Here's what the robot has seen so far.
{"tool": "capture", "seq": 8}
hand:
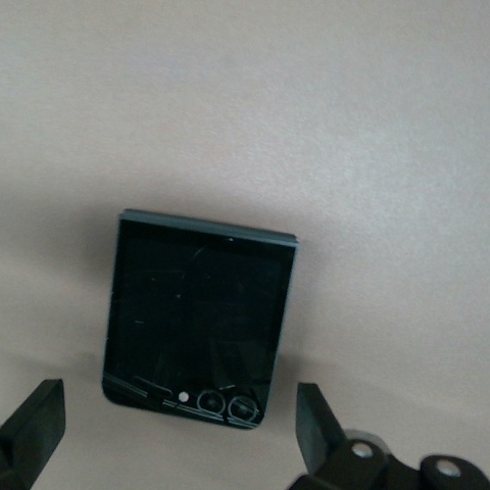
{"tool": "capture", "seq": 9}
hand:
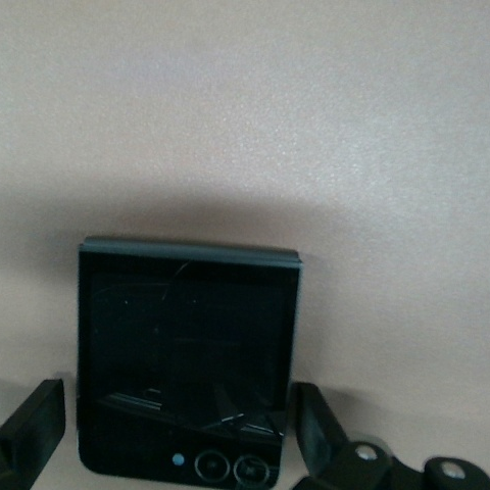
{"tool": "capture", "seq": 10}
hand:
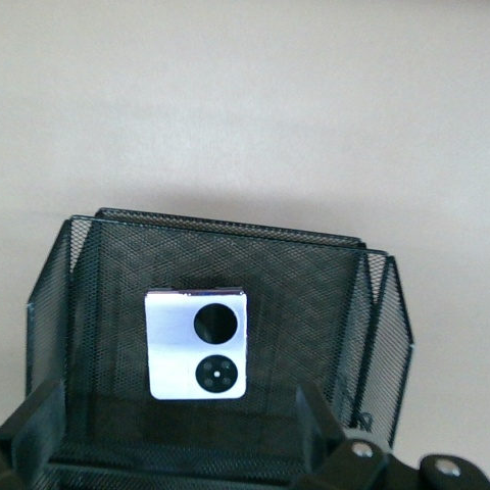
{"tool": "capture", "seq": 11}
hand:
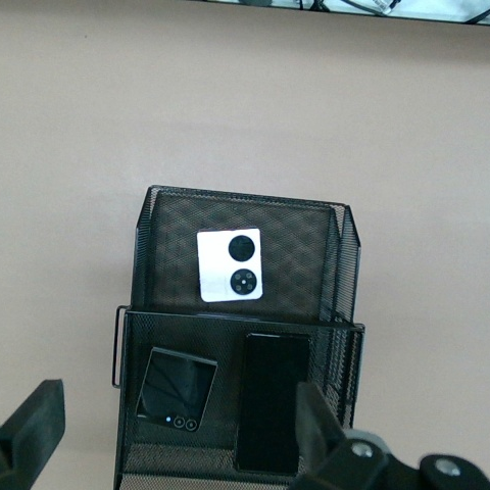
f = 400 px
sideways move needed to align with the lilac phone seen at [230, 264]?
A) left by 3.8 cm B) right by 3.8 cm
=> B) right by 3.8 cm
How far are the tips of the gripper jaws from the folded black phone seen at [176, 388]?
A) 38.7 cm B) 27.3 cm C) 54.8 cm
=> B) 27.3 cm
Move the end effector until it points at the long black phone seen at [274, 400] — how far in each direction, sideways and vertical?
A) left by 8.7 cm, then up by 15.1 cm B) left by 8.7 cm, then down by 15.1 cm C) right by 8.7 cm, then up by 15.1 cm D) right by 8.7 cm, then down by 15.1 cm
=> D) right by 8.7 cm, then down by 15.1 cm
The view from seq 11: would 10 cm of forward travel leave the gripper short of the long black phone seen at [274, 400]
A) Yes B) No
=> A) Yes
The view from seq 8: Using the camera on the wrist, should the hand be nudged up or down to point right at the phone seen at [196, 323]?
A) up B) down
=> A) up
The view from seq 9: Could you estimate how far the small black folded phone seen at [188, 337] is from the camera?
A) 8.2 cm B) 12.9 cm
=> B) 12.9 cm
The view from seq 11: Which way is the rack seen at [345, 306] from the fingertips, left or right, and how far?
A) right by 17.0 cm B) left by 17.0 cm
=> A) right by 17.0 cm
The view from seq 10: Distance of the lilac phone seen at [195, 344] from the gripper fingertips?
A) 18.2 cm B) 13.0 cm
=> B) 13.0 cm
